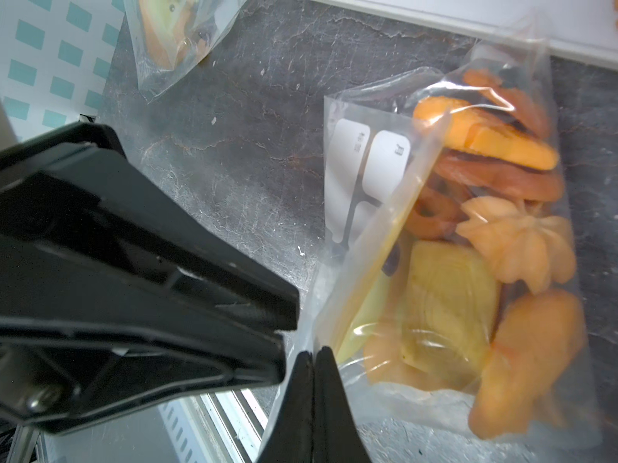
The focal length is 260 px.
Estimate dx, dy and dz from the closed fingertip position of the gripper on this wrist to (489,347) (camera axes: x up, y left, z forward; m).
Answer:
(0.005, -0.070, 0.007)

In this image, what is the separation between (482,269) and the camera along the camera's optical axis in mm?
105

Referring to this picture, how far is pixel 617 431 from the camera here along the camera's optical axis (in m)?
0.106

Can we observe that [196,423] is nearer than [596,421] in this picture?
No

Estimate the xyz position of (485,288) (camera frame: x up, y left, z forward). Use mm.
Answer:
(-21, -71, 104)

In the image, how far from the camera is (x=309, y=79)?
0.200 metres

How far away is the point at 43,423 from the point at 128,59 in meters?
0.482

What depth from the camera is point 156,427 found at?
0.292 meters

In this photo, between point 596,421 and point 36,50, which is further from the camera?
point 36,50

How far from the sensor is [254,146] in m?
0.231

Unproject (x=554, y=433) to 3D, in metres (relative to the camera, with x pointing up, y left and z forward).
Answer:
(-0.082, -0.107, 0.115)

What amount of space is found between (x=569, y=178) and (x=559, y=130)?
0.071 feet

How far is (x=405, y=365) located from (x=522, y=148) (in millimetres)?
100

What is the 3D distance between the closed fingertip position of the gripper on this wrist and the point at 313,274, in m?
0.096

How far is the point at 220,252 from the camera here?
0.216 feet

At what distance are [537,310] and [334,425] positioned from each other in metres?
0.090

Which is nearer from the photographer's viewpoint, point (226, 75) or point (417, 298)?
point (417, 298)

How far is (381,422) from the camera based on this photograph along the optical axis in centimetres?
15.8

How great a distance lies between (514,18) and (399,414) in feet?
0.674

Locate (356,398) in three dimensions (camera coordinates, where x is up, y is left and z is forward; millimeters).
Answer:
(-97, -30, 164)

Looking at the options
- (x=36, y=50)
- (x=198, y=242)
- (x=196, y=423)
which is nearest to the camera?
(x=198, y=242)

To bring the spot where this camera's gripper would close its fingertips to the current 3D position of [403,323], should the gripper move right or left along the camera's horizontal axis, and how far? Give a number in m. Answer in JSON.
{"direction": "right", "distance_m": 0.042}

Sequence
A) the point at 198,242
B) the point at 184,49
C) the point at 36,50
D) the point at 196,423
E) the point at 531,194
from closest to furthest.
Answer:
the point at 198,242, the point at 531,194, the point at 196,423, the point at 184,49, the point at 36,50

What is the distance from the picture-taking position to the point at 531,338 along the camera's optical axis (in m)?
0.099

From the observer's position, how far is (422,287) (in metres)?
0.116

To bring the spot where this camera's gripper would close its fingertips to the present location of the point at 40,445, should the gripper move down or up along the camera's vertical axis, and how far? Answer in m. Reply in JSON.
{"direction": "down", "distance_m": 0.342}

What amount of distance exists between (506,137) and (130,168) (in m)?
0.139
